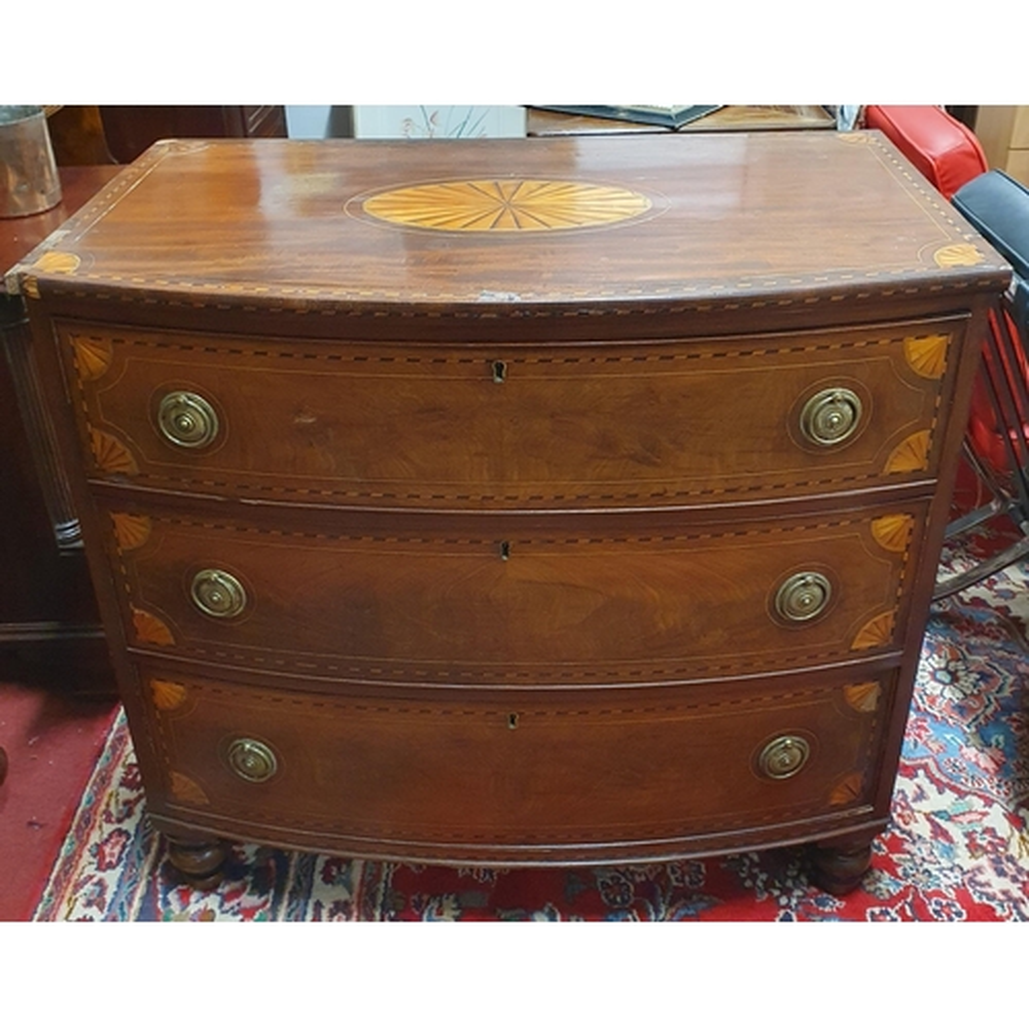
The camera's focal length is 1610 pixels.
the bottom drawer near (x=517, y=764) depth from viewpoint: 6.5 ft
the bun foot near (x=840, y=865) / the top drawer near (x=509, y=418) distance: 2.7 ft
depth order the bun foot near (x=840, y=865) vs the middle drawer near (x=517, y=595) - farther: the bun foot
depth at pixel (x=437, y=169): 6.7 ft
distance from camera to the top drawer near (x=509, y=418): 5.7 ft
